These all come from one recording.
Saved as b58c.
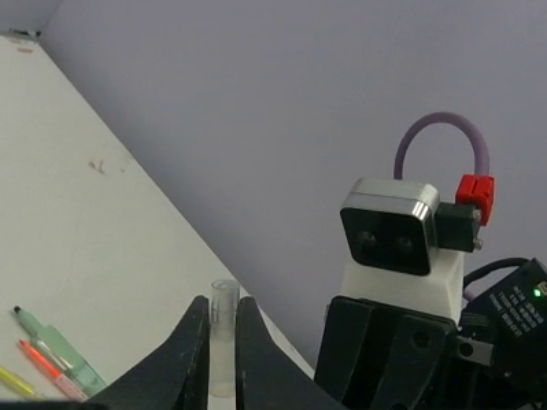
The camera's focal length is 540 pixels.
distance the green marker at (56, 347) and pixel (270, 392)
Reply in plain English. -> Close to 418 mm.
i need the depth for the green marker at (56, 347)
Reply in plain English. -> Looks like 445 mm.
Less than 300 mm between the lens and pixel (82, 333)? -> no
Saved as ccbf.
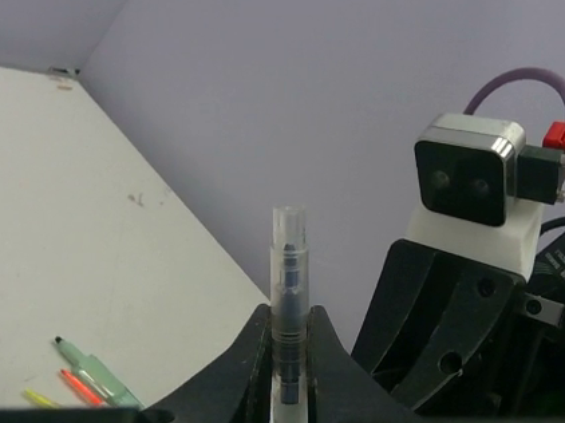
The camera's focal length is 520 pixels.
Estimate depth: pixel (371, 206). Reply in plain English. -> I'd estimate 757 mm.
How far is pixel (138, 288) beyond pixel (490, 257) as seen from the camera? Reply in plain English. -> 388 mm, approximately.
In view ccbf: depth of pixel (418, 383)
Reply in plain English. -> 182 mm from the camera.
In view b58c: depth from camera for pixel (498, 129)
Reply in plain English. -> Looks like 678 mm.
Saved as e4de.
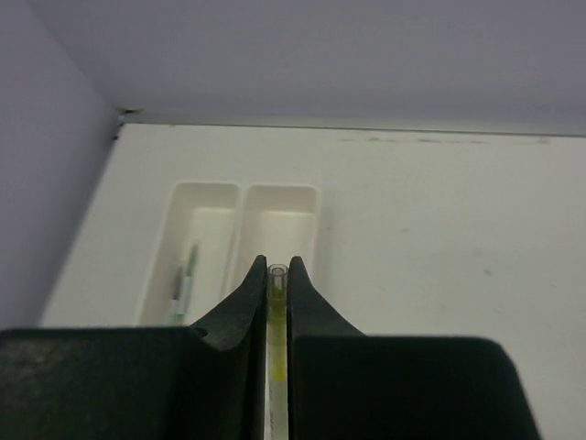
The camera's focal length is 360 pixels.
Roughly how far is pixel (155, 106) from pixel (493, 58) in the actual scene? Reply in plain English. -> About 518 mm apart.
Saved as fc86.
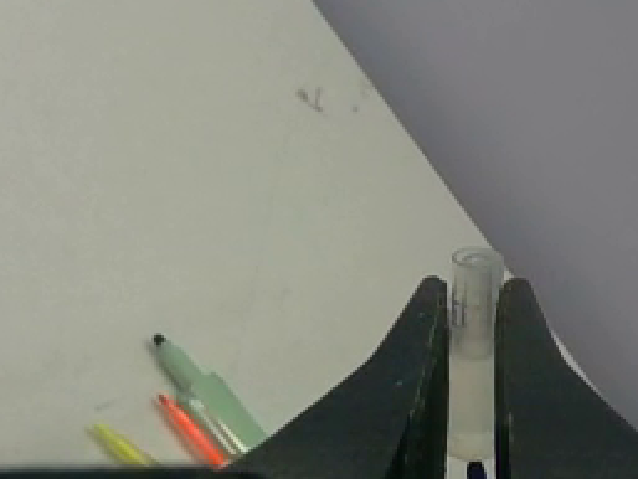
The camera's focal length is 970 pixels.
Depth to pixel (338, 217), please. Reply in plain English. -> That's 680 mm.
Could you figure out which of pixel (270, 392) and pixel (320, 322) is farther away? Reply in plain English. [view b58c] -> Pixel (320, 322) is the more distant one.
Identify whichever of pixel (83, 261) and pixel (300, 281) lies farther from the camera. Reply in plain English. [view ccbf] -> Pixel (83, 261) is further.
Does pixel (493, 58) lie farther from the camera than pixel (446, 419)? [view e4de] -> yes
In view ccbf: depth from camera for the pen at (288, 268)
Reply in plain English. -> Looks like 128 mm.
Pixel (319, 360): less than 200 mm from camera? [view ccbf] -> yes
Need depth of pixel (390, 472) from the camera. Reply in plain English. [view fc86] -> Maybe 87 mm.
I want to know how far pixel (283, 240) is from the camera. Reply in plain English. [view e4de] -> It's about 477 mm away.
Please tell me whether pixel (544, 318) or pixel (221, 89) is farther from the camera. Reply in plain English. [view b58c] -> Pixel (221, 89) is more distant.
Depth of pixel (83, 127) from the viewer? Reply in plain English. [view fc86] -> Close to 581 mm.
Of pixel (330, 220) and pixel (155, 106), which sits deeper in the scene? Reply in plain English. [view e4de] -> Looks like pixel (155, 106).
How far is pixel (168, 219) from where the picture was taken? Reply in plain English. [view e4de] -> About 451 mm.
